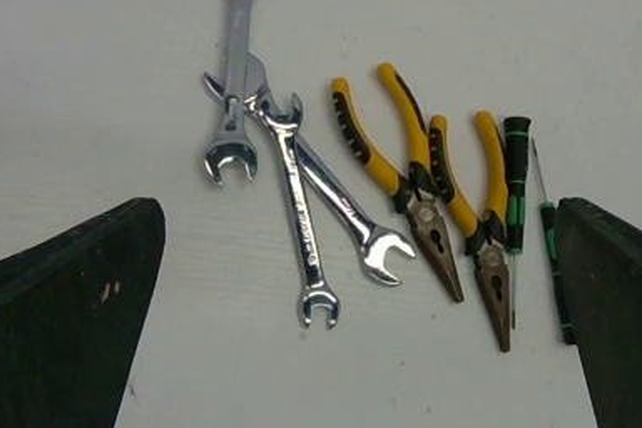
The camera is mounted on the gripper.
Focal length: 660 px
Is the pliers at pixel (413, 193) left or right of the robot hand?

right

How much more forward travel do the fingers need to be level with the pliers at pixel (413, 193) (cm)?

16.0 cm

